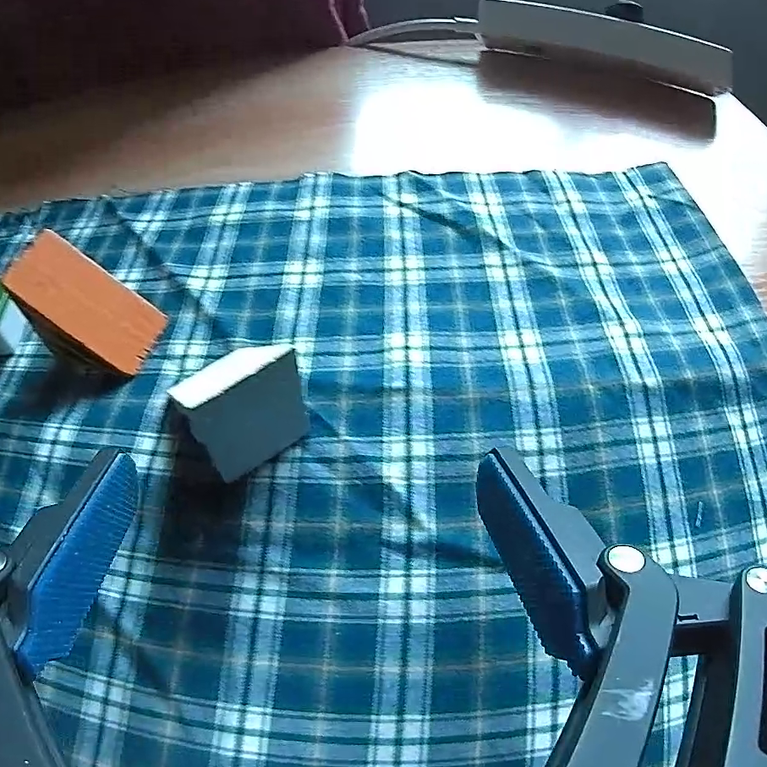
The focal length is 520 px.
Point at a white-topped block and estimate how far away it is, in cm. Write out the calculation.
Position in the image: (244, 406)
Edge pixels: (195, 438), (299, 375)
Size in pixels = √((299 - 195)² + (438 - 375)²) = 122 px
Actual size ≈ 3.2 cm
Distance = focal length × actual size / size in pixels = 520 × 3.2 / 122 = 13.6 cm
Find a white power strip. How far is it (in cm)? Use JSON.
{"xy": [507, 24], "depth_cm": 29.9}
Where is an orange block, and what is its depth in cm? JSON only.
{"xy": [75, 303], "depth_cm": 17.2}
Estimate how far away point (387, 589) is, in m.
0.120
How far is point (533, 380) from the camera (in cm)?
15.1
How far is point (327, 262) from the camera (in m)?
0.203
